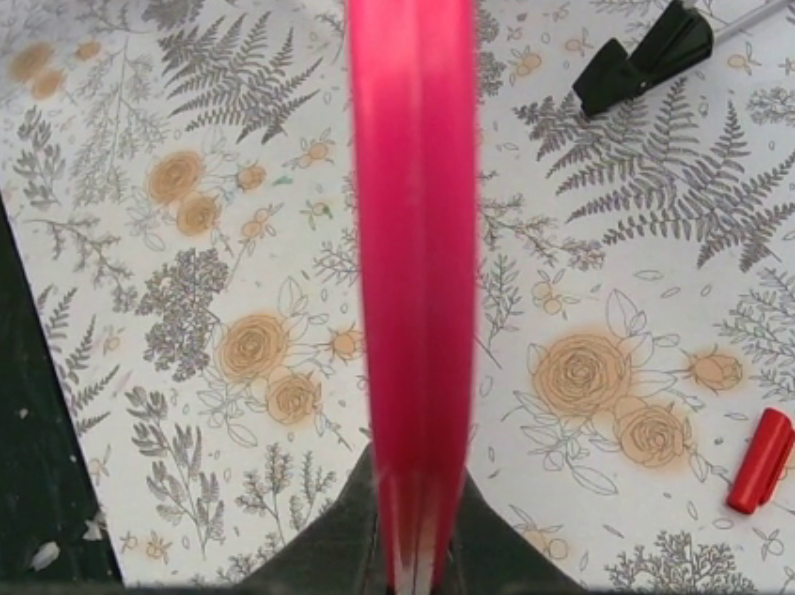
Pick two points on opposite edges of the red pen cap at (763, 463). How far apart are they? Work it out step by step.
True size ≈ 4.2 cm
Endpoints: (743, 512), (785, 414)
Size in the image = sqrt((785 - 743)^2 + (512 - 414)^2) = 107 px
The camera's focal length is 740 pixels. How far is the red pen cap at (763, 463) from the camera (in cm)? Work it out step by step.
Distance = focal length * true size / size in the image = 740 * 4.2 / 107 = 29.0 cm
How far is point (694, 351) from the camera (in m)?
0.318
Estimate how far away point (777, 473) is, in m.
0.282
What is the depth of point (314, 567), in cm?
8.5
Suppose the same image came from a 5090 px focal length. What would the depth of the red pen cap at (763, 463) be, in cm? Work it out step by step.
Distance = focal length * true size / size in the image = 5090 * 4.2 / 107 = 199.8 cm
